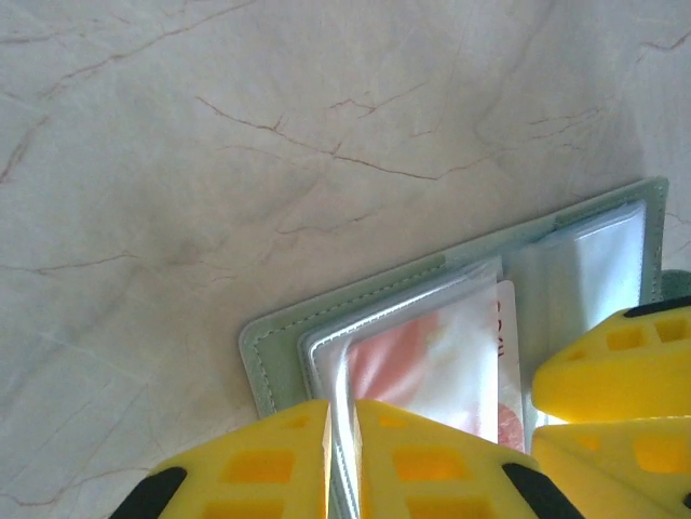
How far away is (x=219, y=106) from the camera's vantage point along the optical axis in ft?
0.273

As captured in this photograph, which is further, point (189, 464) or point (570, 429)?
point (570, 429)

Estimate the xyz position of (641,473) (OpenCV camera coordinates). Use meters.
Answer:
(0.064, 0.044, 0.088)

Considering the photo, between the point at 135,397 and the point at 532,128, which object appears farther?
the point at 532,128

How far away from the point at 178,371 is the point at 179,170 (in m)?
0.043

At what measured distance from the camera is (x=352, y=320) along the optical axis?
10.5 centimetres

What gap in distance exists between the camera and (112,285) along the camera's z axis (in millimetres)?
82

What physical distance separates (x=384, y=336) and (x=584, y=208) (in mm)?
86

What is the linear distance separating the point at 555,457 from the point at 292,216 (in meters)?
0.087

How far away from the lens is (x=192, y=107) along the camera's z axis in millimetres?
81

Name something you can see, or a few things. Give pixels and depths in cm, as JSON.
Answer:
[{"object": "green cover", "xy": [271, 346], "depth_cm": 10.0}]

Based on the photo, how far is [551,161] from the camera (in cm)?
13.0

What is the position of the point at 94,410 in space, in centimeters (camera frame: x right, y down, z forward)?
(-5.0, 3.1, 8.6)

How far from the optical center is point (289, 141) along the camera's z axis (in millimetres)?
91

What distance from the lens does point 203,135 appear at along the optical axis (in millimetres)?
83

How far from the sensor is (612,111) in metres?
0.137

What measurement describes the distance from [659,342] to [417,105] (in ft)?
0.312
